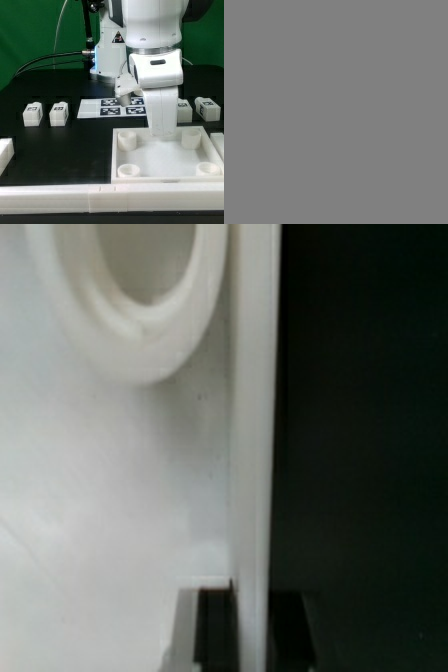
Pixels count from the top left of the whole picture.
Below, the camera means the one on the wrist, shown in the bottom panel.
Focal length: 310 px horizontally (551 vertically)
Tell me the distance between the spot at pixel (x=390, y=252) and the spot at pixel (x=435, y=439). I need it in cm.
Roughly 4.0 centimeters in a straight line.

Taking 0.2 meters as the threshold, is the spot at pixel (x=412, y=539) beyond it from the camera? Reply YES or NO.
NO

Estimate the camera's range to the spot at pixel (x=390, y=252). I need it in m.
Looks like 0.091 meters.

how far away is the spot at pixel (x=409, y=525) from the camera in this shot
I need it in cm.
About 11.2 centimeters.

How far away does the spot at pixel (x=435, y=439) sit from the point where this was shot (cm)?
That's 10.6 centimeters.

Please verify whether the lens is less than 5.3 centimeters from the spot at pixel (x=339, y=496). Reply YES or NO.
NO

